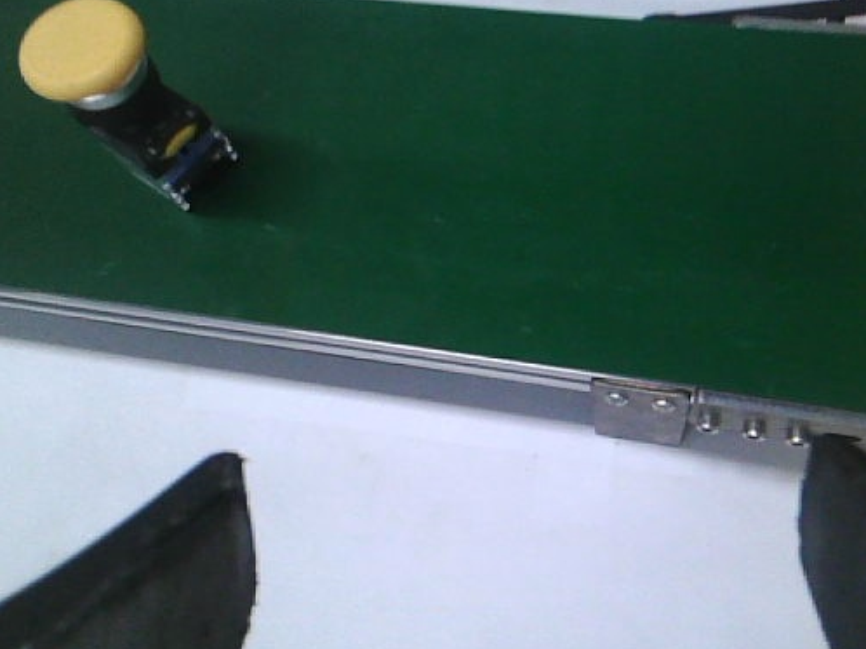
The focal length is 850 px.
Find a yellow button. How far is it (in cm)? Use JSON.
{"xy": [82, 47], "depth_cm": 25.7}
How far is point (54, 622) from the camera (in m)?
0.075
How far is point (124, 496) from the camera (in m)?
0.356
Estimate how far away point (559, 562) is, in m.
0.329
